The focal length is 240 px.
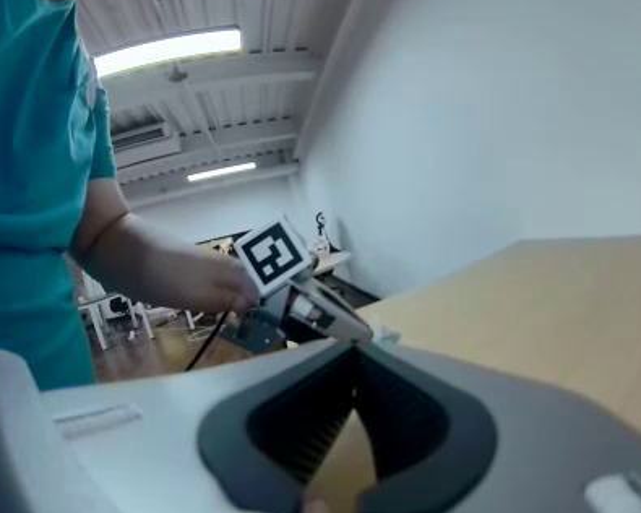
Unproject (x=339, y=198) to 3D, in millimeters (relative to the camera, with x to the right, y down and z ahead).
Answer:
(234, -709, 2951)

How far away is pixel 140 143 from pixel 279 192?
2.934m

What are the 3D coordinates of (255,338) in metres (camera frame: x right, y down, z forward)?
(-0.077, 0.097, 0.287)

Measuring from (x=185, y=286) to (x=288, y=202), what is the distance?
5.108 m

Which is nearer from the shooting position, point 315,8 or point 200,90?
point 315,8

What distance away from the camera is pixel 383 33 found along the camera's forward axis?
118.1cm

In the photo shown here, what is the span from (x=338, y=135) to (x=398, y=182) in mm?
1160

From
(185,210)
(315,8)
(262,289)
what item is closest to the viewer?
(262,289)

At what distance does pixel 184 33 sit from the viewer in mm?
1075

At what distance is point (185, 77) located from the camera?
1.513 meters

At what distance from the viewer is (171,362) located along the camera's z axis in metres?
2.487

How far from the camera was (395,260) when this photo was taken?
204.8 cm

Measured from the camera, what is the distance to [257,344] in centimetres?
28.5

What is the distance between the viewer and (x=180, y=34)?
107.2 centimetres

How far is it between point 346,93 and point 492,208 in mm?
1745

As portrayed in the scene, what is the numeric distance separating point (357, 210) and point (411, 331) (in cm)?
215.7

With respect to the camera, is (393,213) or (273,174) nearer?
(393,213)

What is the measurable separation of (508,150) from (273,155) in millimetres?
4852

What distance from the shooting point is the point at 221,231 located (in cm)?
500.8

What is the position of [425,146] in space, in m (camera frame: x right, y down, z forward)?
(0.602, -0.630, 1.240)

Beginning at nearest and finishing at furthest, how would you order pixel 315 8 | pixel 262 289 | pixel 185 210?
pixel 262 289, pixel 315 8, pixel 185 210

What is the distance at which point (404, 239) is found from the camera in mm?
1789

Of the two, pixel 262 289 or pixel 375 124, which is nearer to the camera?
pixel 262 289
